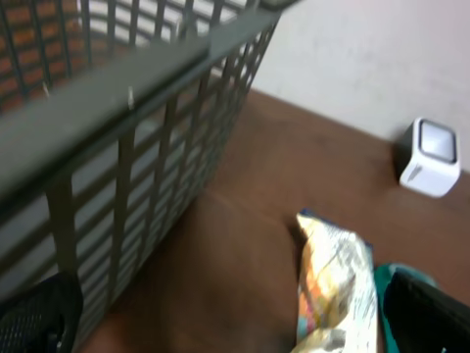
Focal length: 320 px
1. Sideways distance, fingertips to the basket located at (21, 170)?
42 millimetres left
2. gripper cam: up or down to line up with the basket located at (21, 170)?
up
